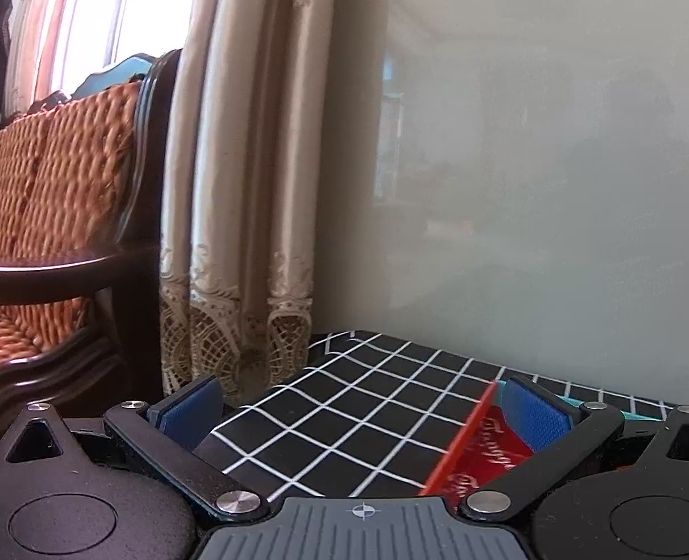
Taking depth into account, what's the distance between the surface at (88, 179) and the curtain at pixel (245, 139)? Round it.
Answer: 0.36 meters.
Estimate the camera's range to the curtain at pixel (245, 139). Round it.
Answer: 0.50 meters.
What distance is the surface at (553, 287) from the camera at? Round it.
Answer: 0.46 meters.
How far away does the surface at (381, 39) sit from the point where this was shot? Round it.
Answer: 0.52 meters.
Give me the direct distance from the surface at (657, 236) to the surface at (153, 328). Round it.
Answer: 0.71 meters.
The surface at (553, 287) is how far from the surface at (177, 104)? Round it.
Answer: 0.52 meters.
In the actual world, the surface at (381, 39) is how far from the surface at (219, 208)? Round it.
Answer: 0.32 meters.
